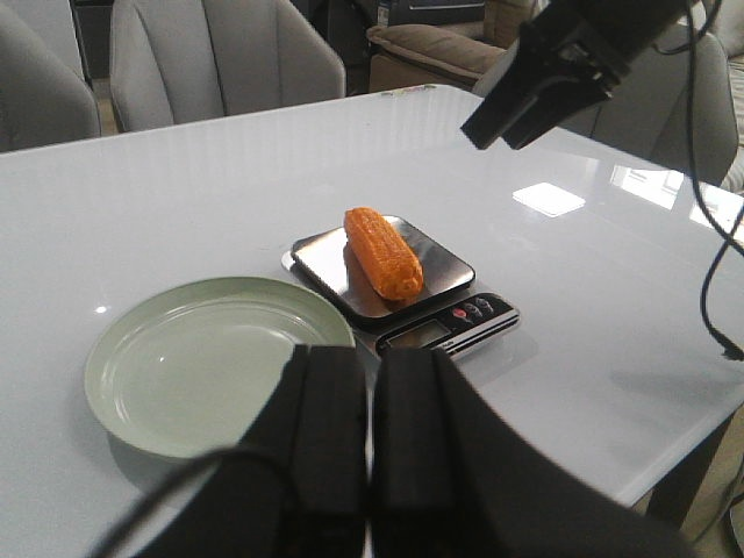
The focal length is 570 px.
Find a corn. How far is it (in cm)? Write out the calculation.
Pixel: (391, 266)
Edge pixels: (361, 264), (403, 240)
Span in the image = sqrt((403 - 361)**2 + (264 - 240)**2) = 48 px
Actual span ~ 4.3 cm
Depth = focal length * actual span / span in the image = 570 * 4.3 / 48 = 51.1 cm
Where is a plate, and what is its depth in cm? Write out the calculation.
Pixel: (181, 372)
Edge pixels: (113, 434), (291, 285)
Span in the image = sqrt((291 - 113)**2 + (434 - 285)**2) = 232 px
Actual span ~ 19.1 cm
Depth = focal length * actual span / span in the image = 570 * 19.1 / 232 = 46.9 cm
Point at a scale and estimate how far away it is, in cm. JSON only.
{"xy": [453, 316], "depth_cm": 50.0}
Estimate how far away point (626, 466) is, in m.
0.410
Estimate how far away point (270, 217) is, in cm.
67.7
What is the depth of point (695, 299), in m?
0.591
